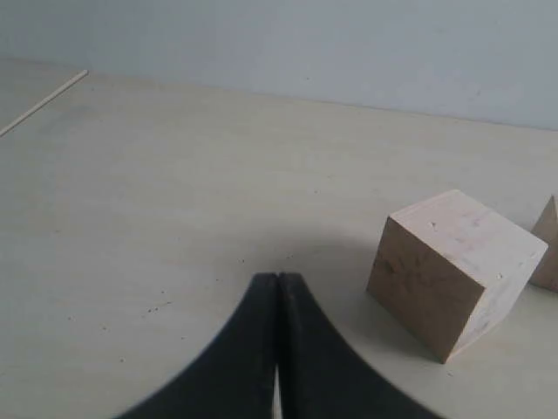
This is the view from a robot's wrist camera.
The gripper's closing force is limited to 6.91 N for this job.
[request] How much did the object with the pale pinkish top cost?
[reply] I can't tell its price from the photo.
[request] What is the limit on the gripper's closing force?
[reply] The closing force is limited to 6.91 N.
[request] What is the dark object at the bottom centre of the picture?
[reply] The gripper's fingers
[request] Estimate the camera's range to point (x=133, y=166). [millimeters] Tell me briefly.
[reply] It's roughly 483 mm from the lens.
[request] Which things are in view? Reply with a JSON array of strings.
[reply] ["brown block with a pale pinkish top", "partly visible brown object at the right edge", "thin pale strip", "beige surface", "black gripper fingers"]
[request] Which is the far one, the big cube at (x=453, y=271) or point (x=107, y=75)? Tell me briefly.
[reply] Probably point (x=107, y=75).
